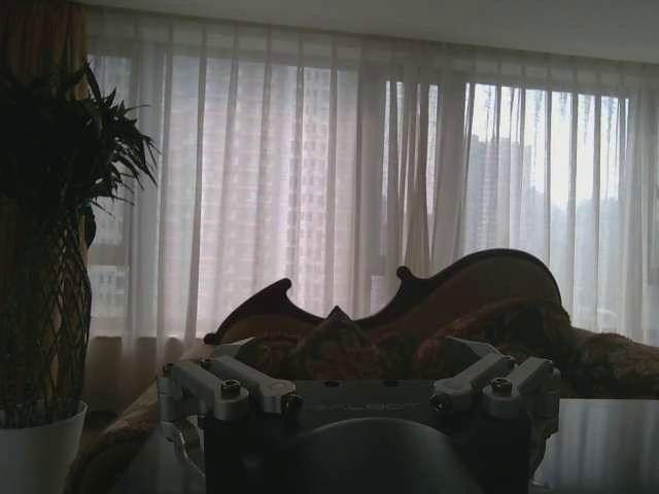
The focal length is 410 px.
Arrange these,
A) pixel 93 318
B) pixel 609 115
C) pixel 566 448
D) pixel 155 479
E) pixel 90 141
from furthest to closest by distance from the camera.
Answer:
pixel 609 115
pixel 93 318
pixel 90 141
pixel 566 448
pixel 155 479

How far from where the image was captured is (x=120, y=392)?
2.324 metres

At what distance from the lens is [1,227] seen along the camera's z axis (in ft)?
6.804

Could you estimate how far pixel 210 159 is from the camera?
236.4cm

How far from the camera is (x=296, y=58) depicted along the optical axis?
241.6 cm

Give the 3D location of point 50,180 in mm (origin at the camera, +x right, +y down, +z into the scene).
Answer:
(-1068, -264, 1534)

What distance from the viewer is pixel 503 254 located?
1.904 metres

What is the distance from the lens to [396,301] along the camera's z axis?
1.870 metres

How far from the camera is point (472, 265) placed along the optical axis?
6.221 ft

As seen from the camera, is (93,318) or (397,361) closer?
(397,361)

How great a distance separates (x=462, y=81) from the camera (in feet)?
8.368

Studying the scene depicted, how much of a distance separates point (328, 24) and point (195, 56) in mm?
804

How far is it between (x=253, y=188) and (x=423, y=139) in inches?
42.74

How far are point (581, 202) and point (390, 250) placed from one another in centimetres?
130.9

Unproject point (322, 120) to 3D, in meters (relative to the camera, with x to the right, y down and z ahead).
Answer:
(-0.044, -0.776, 2.434)

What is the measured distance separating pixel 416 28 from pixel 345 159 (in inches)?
31.64

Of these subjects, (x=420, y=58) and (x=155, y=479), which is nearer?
(x=155, y=479)

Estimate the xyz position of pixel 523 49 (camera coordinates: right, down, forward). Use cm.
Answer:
(115.2, -118.9, 238.4)

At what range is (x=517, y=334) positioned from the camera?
5.295 feet

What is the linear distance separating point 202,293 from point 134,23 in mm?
1615

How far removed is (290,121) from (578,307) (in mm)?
2168

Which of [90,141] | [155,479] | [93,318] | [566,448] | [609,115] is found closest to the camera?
[155,479]

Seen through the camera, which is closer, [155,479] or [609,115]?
[155,479]
